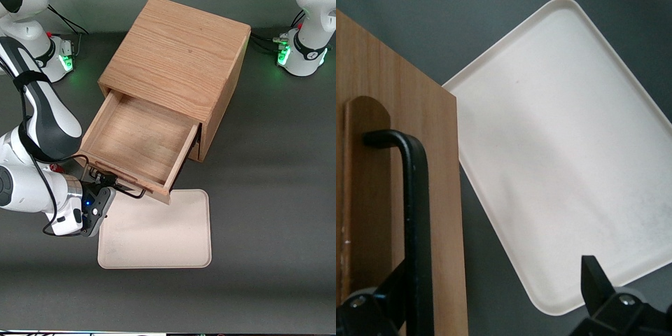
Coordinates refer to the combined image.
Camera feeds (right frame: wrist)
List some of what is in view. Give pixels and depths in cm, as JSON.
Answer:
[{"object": "black handle", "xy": [418, 231], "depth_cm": 12.7}]

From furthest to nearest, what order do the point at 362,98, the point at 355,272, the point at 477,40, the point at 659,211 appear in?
the point at 477,40 > the point at 659,211 > the point at 362,98 > the point at 355,272

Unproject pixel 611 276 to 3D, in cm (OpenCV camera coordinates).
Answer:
(13.9, 14.0, 33.8)

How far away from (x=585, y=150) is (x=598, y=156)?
1.9 centimetres

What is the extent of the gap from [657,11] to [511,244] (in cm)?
37.2

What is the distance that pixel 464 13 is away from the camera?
1.477 feet

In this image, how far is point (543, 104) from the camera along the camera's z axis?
38.9 cm

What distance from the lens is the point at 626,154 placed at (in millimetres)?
344

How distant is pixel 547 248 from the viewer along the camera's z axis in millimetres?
369

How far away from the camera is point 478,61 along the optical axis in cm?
42.7

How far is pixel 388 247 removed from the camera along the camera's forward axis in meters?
0.158

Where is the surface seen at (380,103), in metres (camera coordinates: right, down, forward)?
(-0.077, -0.041, 0.172)

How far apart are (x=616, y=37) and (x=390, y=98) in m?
0.317

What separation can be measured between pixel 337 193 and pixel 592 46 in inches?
14.23

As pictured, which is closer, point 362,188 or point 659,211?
point 362,188

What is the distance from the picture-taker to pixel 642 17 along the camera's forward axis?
35.0cm

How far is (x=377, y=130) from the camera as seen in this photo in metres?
0.153

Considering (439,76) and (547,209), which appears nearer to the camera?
(547,209)
